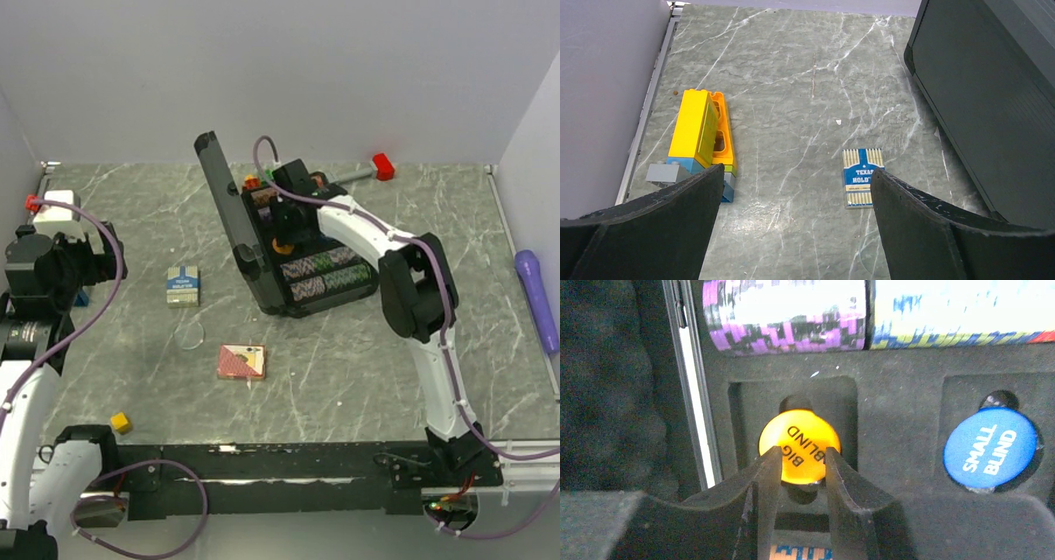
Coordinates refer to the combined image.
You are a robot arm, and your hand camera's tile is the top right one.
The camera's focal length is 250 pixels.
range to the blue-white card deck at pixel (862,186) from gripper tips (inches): 9.9
